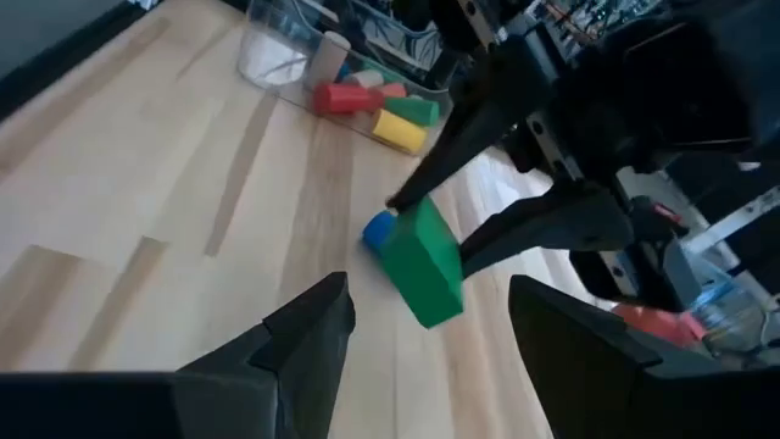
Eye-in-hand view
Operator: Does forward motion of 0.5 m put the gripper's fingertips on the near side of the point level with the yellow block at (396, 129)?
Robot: no
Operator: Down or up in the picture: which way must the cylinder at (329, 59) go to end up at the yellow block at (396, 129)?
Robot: down
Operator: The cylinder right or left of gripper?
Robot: left
